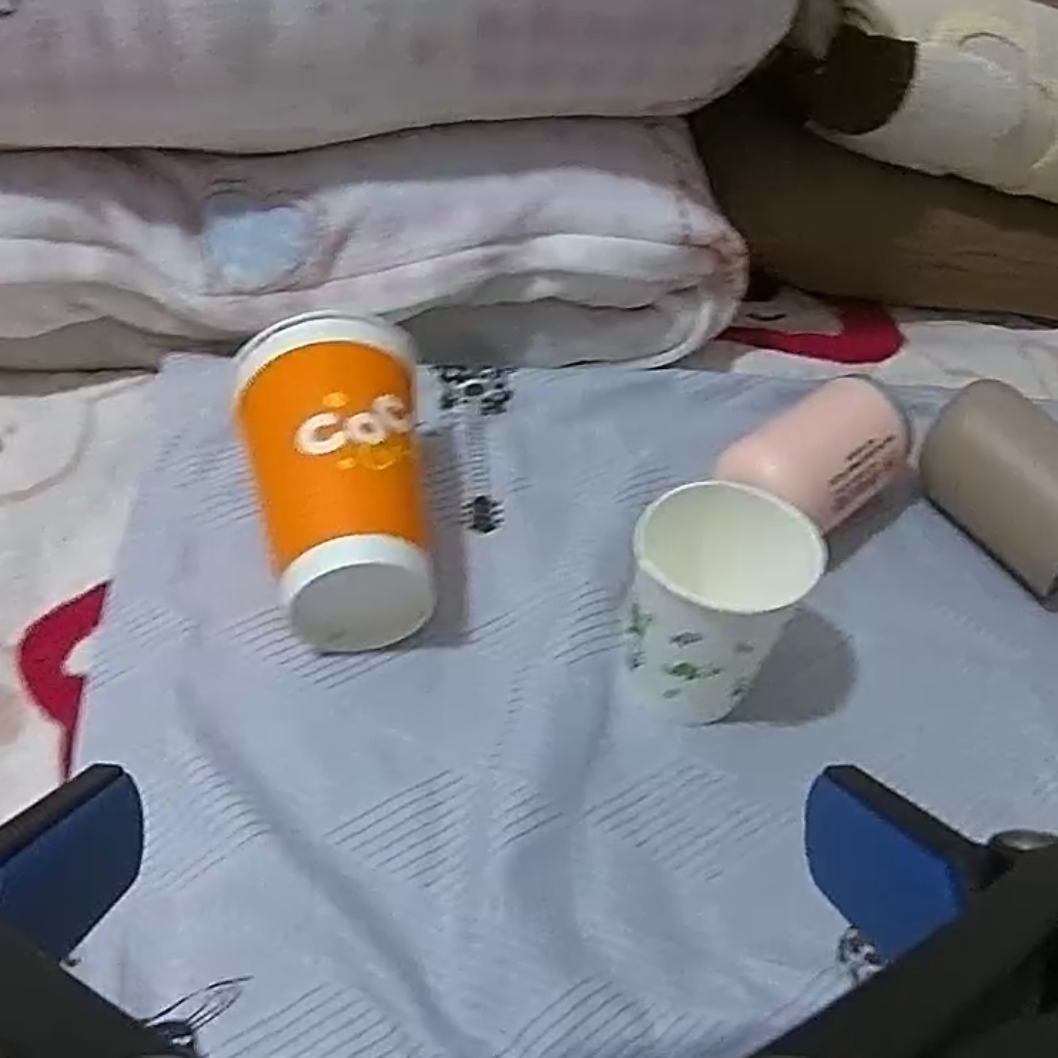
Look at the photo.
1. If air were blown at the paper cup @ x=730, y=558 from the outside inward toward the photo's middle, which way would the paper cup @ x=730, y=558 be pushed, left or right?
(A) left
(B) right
A
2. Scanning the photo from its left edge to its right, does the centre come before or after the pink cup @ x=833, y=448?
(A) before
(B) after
A
